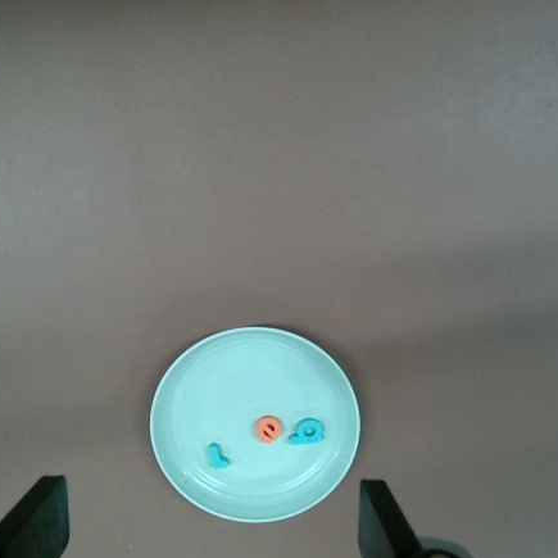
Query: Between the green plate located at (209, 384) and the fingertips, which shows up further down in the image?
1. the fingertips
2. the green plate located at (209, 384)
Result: 1
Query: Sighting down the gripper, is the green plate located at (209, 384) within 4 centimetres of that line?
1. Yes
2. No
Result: 2
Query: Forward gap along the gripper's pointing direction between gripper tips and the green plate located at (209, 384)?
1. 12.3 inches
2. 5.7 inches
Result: 1
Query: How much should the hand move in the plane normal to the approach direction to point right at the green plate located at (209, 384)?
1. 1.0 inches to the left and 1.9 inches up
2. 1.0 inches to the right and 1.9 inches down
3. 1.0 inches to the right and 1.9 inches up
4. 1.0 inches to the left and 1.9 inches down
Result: 4
